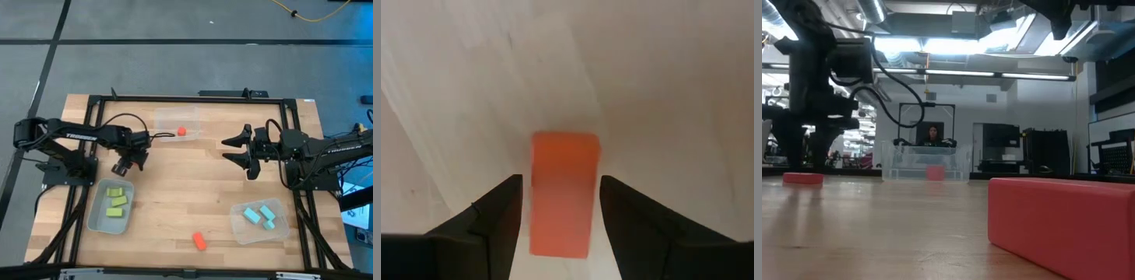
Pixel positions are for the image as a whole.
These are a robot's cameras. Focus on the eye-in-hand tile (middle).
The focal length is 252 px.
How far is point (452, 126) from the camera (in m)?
0.13
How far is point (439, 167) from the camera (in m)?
0.14
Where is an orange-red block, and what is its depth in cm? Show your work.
Location: (563, 194)
Edges: (563, 256), (566, 132)
Size in the image = √((566 - 563)² + (256 - 132)²) = 124 px
Real size ≈ 6.4 cm
Distance from the camera = focal length × real size / size in the image = 252 × 6.4 / 124 = 13.0 cm
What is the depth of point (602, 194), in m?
0.10
